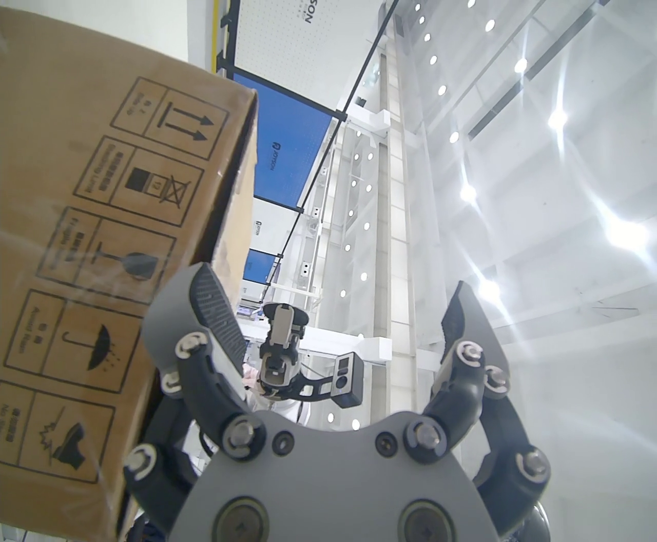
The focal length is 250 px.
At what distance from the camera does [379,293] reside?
20.348ft

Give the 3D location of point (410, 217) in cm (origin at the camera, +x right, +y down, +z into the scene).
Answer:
(195.9, -139.4, 632.8)

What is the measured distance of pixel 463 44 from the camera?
5137mm

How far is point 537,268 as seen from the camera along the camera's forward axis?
360.2 centimetres

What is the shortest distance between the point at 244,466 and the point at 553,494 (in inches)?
190.15

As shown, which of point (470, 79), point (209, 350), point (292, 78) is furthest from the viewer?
point (470, 79)

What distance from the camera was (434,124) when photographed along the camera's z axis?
595.2 centimetres

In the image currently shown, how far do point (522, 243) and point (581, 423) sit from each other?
2.59 metres

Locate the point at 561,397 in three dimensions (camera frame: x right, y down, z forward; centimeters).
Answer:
(297.1, 165.4, 299.5)

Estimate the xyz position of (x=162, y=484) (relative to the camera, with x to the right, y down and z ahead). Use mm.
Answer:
(-47, 58, 61)

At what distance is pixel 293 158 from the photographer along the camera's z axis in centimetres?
270.0

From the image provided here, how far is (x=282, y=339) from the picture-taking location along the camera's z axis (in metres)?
0.30

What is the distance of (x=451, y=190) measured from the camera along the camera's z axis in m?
5.31

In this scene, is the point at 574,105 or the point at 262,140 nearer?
the point at 262,140

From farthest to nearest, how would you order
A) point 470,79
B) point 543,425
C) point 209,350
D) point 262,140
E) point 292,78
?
point 470,79
point 543,425
point 262,140
point 292,78
point 209,350

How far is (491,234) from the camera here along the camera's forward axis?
432.5 centimetres

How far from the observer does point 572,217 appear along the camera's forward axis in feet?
10.61

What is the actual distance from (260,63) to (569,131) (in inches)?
170.46

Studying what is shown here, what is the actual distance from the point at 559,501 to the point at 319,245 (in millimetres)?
6846

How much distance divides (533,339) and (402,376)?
2558mm

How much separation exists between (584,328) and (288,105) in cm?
434.5

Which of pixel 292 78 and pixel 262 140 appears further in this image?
pixel 262 140
